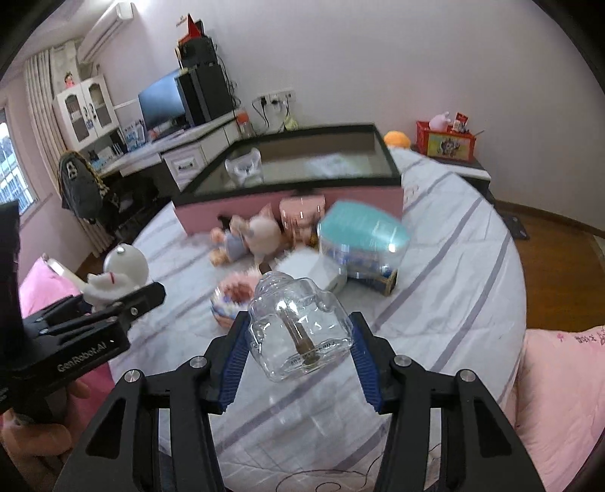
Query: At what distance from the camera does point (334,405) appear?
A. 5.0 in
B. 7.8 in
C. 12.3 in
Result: A
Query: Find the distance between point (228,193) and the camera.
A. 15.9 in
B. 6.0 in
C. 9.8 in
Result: C
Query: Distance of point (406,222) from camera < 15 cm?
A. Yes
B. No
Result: B
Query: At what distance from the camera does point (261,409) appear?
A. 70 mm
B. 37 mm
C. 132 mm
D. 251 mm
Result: C
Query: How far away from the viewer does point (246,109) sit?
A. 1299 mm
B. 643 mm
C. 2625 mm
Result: A
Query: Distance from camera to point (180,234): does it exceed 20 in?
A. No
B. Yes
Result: A
